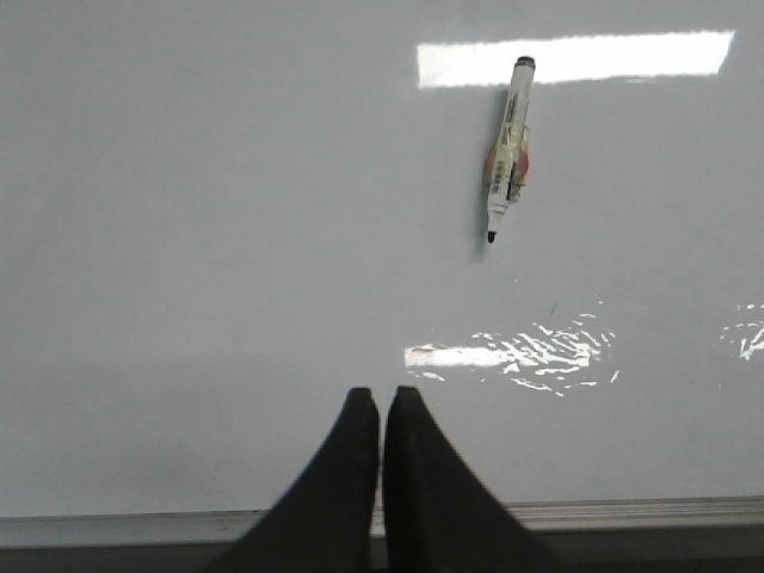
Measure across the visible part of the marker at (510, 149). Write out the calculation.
Actual size ≈ 2.4 cm
Edge pixels: (493, 148), (526, 150)
Size in pixels = sqrt((526 - 493)^2 + (150 - 148)^2) = 33 px
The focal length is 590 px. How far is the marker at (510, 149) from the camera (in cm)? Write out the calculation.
Distance from the camera = focal length * actual size / size in pixels = 590 * 2.4 / 33 = 42.9 cm
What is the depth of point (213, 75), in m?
0.434
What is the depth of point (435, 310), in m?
0.406
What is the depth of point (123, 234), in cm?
41.0
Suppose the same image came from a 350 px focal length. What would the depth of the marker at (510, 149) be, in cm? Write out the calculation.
Distance from the camera = focal length * actual size / size in pixels = 350 * 2.4 / 33 = 25.5 cm
